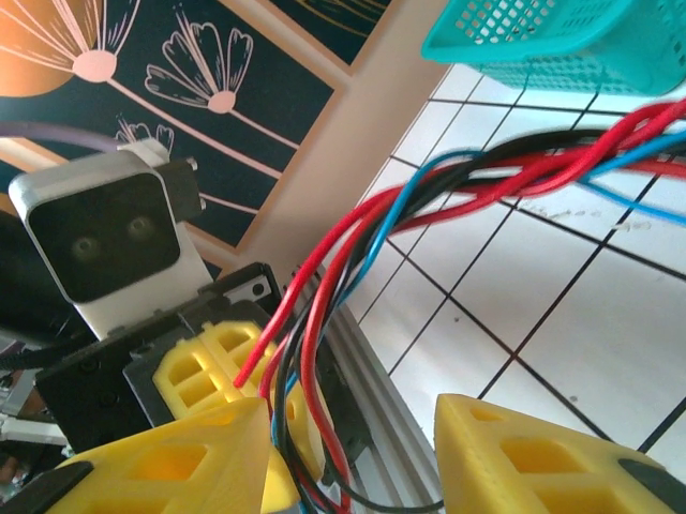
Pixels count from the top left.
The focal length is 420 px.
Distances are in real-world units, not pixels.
distance from point (236, 277) to point (394, 96) is roughly 591 mm
Looking through the camera, point (66, 283) is about 138 mm away.
Point (387, 356) sits 432 mm from the camera.
A straight line from point (387, 356) to point (432, 332) would be 62 mm long.
